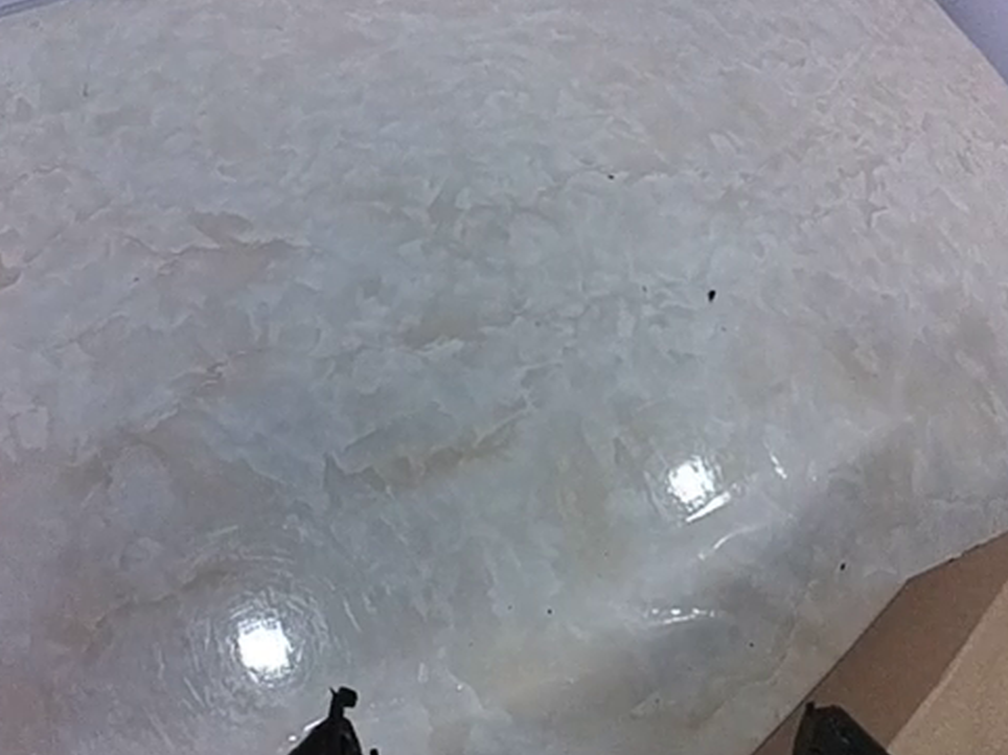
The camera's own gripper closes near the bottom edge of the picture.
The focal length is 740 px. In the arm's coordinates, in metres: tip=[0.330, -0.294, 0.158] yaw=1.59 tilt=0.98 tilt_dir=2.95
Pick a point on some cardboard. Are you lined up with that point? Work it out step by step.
Cardboard: at (969, 676)
Going straight down, the gripper lands at: (448, 750)
Offset right in the image ≈ 0.137 m
Offset up in the image ≈ 0.010 m
Image right, in the arm's axes = (cos(yaw), sin(yaw)) = (cos(1.59), sin(1.59)) = (-0.019, 1.000)
Image up, in the arm's axes = (-sin(yaw), cos(yaw)) = (-1.000, -0.019)
Move = offset right * image right + offset up * image up = 0.137 * (-0.019, 1.000) + 0.010 * (-1.000, -0.019) = (-0.013, 0.137) m
New position = tip + move = (0.330, -0.294) + (-0.013, 0.137) = (0.317, -0.157) m
Distance to move = sqrt((-0.013)^2 + 0.137^2) = 0.138 m
Lined up (within 0.02 m)? 0.138 >= 0.02, so no
